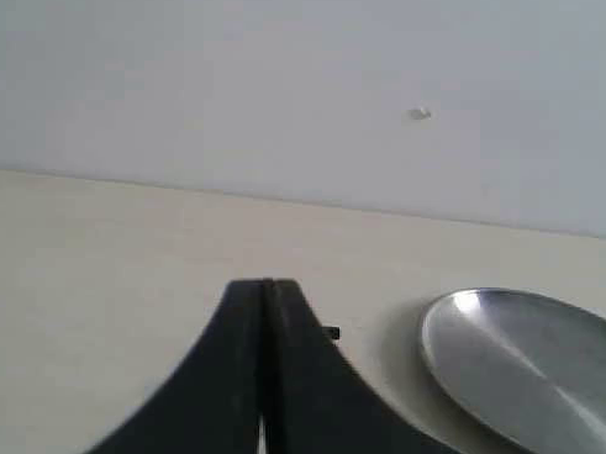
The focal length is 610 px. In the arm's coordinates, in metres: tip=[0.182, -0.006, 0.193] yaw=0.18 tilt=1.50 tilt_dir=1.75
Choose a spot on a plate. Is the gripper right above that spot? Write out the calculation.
Plate: at (539, 380)
Spot straight below the gripper: below the picture
Gap right in the picture ~ 0.231 m
Gap up in the picture ~ 0.255 m
Picture right, in the arm's axes = (cos(yaw), sin(yaw)) = (cos(0.18), sin(0.18)) = (0.984, 0.179)
Picture up, in the arm's axes = (-sin(yaw), cos(yaw)) = (-0.179, 0.984)
Move = gap right * picture right + gap up * picture up = 0.231 * (0.984, 0.179) + 0.255 * (-0.179, 0.984) = (0.182, 0.292) m
Goal = tip + move = (0.182, -0.006) + (0.182, 0.292) = (0.364, 0.286) m
Distance to move = sqrt(0.182**2 + 0.292**2) = 0.344 m
Lined up (within 0.02 m)? 0.344 >= 0.02, so no
